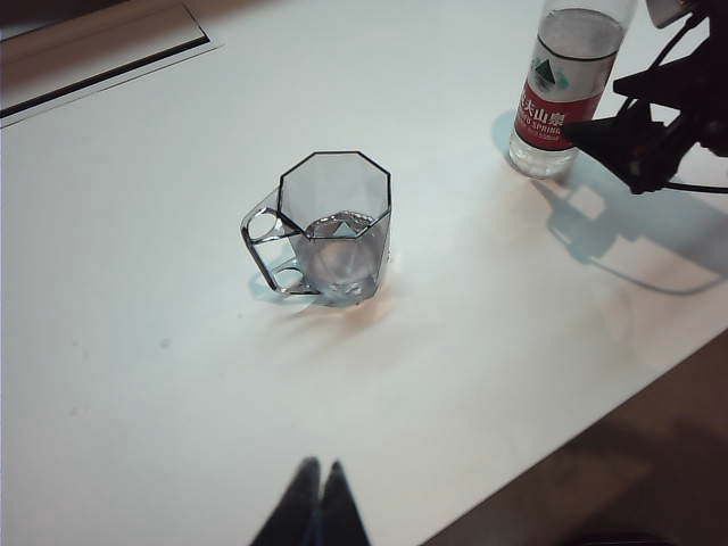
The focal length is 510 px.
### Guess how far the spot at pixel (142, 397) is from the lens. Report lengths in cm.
It's roughly 38.6 centimeters from the lens.

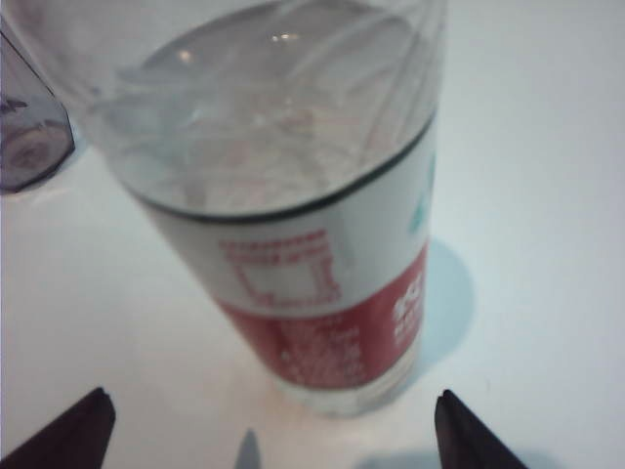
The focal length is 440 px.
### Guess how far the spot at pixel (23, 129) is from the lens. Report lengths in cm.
It's roughly 25.7 centimeters from the lens.

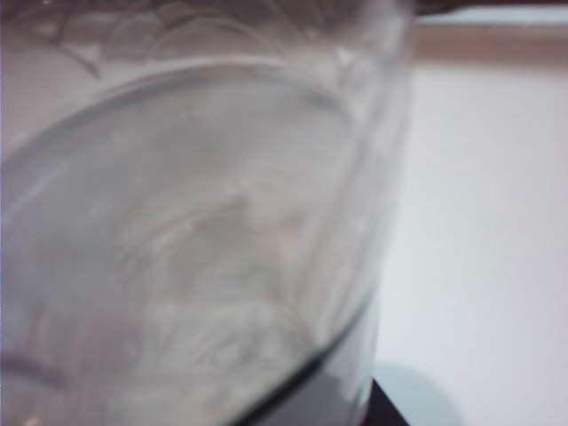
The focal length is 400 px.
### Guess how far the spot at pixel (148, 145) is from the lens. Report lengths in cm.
It's roughly 43.5 centimeters from the lens.

